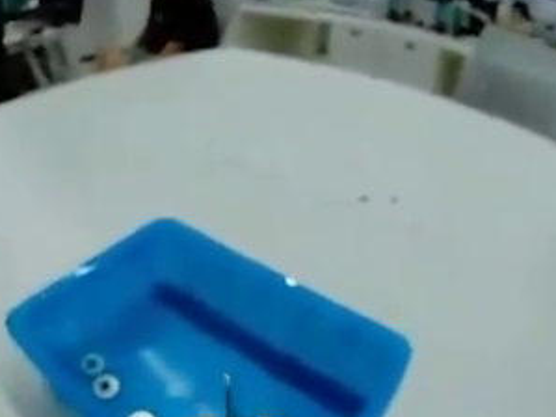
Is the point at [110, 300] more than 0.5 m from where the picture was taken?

No.

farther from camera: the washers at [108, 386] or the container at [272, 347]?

It's the container.

